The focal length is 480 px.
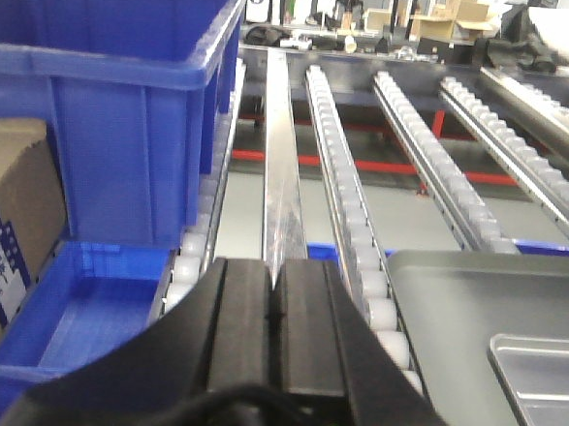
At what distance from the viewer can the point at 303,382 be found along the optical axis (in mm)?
76

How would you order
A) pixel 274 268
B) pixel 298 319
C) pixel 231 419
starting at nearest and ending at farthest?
1. pixel 231 419
2. pixel 298 319
3. pixel 274 268

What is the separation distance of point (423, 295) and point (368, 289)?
6.0cm

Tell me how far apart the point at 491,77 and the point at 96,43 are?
0.827 meters

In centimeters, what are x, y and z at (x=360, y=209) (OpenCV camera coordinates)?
(8.3, -0.4, 53.4)

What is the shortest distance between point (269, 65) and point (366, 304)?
29.94 inches

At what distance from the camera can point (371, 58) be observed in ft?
3.684

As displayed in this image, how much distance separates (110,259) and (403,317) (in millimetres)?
1011

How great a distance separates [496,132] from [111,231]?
681mm

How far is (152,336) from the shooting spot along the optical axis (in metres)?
0.081

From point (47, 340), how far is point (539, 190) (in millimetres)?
1051

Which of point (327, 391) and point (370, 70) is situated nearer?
point (327, 391)

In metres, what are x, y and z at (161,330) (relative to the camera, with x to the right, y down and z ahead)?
(-0.021, 0.020, 0.083)

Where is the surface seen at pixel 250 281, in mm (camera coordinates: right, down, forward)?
(-8, 15, 106)

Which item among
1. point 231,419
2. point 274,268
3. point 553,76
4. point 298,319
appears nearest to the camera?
point 231,419

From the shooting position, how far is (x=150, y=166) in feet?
1.218

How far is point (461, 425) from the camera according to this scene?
33.3cm

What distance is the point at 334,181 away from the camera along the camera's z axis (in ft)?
2.011

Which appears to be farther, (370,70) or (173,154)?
(370,70)

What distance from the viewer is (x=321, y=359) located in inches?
3.20

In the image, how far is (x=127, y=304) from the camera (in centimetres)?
119.9

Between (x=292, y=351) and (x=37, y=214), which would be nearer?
(x=292, y=351)

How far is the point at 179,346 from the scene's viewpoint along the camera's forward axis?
0.079 meters
